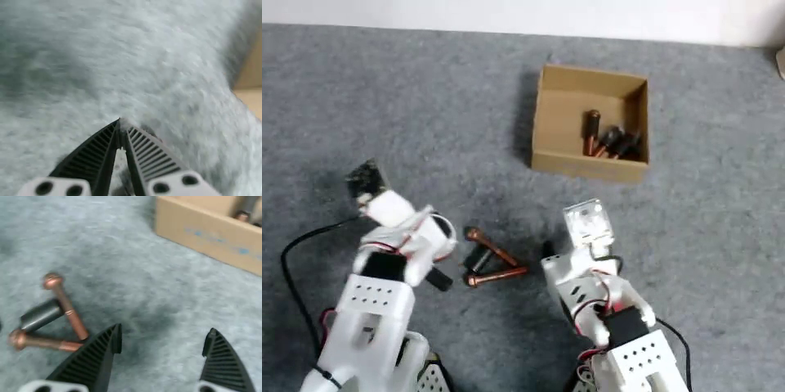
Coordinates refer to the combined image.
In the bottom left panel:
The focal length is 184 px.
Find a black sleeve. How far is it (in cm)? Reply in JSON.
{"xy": [41, 314], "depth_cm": 16.4}
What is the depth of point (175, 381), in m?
0.15
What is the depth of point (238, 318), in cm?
17.0
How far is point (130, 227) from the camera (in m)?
0.22
